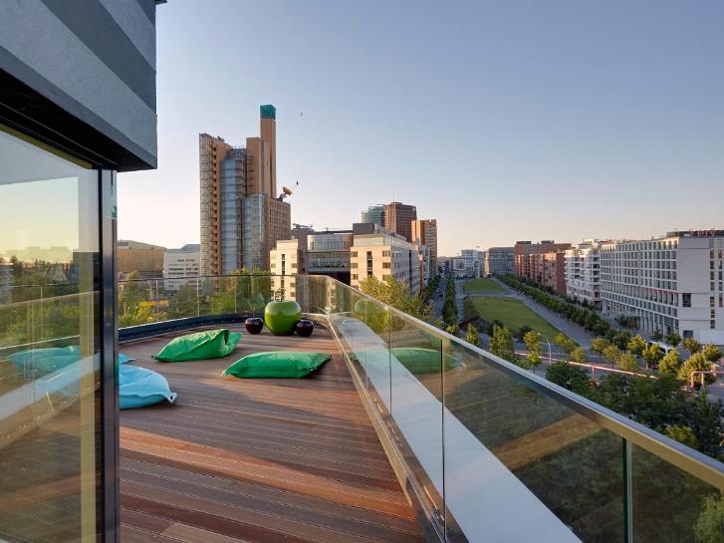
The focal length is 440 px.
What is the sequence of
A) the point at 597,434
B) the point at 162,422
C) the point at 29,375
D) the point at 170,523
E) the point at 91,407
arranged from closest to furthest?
the point at 597,434, the point at 29,375, the point at 91,407, the point at 170,523, the point at 162,422

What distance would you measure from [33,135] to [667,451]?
2.20 metres

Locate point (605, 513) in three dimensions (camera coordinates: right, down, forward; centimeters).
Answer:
(65, 65, 121)

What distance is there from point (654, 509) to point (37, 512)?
208 cm

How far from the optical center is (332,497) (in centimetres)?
304

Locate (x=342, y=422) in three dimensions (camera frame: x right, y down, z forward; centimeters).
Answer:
(-22, 156, 451)

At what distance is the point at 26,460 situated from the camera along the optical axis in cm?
162

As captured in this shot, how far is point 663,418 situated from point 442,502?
1696 inches

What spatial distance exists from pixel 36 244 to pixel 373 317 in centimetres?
338

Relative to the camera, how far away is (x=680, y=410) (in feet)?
121

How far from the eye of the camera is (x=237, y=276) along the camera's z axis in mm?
11464

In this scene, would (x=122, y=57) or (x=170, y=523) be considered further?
(x=170, y=523)

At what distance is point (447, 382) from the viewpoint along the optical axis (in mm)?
2480

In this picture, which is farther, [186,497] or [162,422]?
[162,422]

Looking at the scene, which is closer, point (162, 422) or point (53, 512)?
point (53, 512)

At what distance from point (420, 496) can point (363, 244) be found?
7587cm

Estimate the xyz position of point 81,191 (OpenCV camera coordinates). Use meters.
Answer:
(-1.29, -0.36, 1.93)

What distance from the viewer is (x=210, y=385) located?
574cm

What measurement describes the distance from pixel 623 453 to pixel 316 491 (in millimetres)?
2466

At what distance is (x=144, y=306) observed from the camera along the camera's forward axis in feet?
31.9

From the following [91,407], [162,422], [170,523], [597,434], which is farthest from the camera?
[162,422]

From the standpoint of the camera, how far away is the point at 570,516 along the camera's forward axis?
4.45 feet

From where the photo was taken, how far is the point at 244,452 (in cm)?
374
